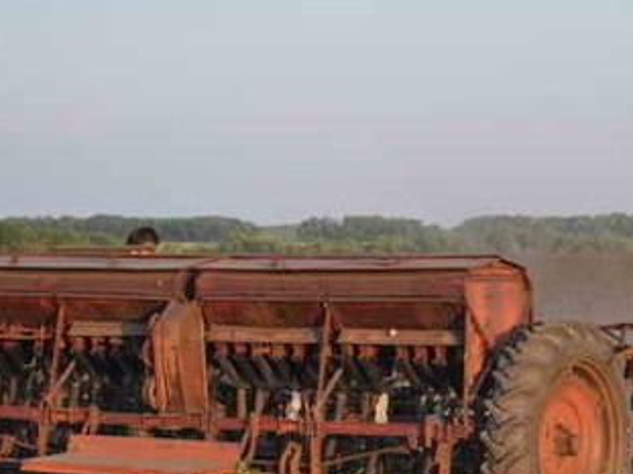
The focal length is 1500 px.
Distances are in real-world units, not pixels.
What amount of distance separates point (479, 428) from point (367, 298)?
0.91m

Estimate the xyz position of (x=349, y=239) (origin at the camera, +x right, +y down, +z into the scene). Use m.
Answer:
(0.88, 0.06, 40.58)

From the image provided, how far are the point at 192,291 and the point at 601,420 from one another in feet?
7.29

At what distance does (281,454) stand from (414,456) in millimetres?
679

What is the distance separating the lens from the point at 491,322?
23.7ft

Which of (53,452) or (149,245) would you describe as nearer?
(53,452)

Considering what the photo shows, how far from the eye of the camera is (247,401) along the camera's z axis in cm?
798

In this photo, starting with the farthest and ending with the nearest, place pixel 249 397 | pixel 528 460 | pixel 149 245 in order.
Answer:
pixel 149 245, pixel 249 397, pixel 528 460

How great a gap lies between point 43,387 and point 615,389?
10.4 feet

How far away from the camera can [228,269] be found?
780 centimetres

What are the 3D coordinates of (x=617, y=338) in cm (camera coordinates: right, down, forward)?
(171, 58, 838)

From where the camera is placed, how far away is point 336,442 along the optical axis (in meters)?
7.68

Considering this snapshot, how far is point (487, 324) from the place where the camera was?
7189 millimetres

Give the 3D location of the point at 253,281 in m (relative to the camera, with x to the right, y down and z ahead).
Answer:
(-0.32, 0.23, 7.69)

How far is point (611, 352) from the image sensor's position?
24.6 feet

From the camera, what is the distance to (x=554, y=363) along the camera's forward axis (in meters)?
6.99

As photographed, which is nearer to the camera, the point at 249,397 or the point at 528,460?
the point at 528,460

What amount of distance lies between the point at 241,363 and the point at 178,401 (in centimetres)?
45

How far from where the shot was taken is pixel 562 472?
7295 mm

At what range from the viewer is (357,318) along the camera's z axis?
7.47 m

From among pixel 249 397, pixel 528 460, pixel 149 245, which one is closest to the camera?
pixel 528 460

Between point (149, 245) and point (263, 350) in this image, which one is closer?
point (263, 350)

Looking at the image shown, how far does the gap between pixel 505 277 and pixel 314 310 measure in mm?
973
